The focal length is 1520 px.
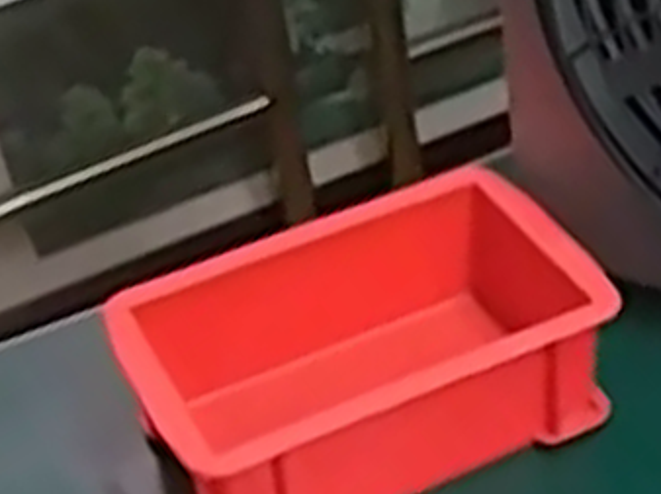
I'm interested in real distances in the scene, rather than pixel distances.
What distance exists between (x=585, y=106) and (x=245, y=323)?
140mm

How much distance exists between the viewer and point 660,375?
526 millimetres

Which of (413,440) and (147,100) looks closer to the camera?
(413,440)

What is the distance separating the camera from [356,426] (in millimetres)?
460

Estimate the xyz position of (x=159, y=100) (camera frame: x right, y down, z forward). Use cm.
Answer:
(-17.9, -15.4, 161.6)

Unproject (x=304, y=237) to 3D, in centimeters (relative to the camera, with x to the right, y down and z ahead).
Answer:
(-0.9, -0.3, 53.4)

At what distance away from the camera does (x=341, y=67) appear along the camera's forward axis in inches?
64.87

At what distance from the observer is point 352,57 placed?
1.65 metres

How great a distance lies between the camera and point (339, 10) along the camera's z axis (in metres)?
1.60

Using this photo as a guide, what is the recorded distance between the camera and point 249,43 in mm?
1598

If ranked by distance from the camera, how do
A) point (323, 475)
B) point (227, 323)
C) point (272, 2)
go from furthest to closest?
point (272, 2)
point (227, 323)
point (323, 475)

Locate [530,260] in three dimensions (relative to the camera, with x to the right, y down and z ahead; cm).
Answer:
(7.6, 0.5, 57.3)

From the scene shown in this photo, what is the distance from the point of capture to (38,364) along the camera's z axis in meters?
0.57

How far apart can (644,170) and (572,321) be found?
6.4 centimetres

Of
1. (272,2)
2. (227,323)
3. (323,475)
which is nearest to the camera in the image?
(323,475)

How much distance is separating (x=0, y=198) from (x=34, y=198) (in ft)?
0.16

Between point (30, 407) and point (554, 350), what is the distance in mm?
186

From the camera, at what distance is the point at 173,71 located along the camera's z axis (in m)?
1.60

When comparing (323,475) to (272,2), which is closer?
(323,475)

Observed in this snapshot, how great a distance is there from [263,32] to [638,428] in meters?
1.13

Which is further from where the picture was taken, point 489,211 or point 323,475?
point 489,211

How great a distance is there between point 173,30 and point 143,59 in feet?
0.15

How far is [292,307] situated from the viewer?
54.3cm
